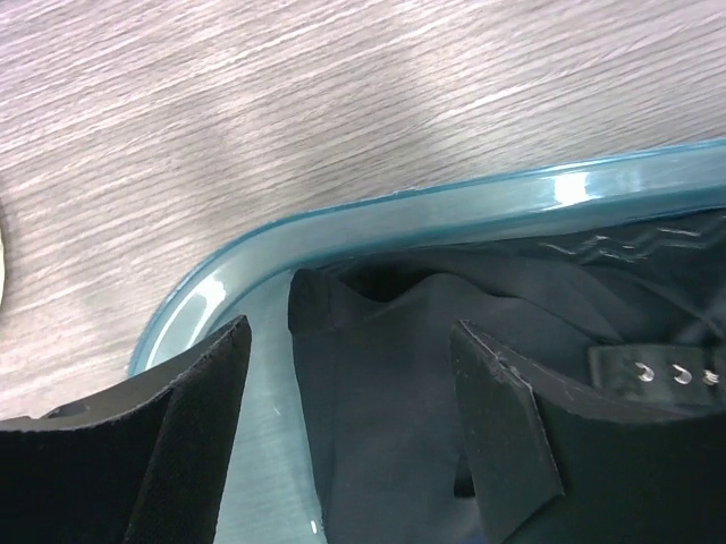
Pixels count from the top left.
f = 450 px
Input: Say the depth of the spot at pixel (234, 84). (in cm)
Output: 18.7 cm
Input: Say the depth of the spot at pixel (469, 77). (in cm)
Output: 18.3 cm
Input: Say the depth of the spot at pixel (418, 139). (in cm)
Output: 18.8 cm
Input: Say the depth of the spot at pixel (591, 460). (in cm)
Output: 6.2 cm
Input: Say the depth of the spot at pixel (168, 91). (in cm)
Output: 18.9 cm
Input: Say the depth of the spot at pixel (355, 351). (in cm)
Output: 18.9 cm
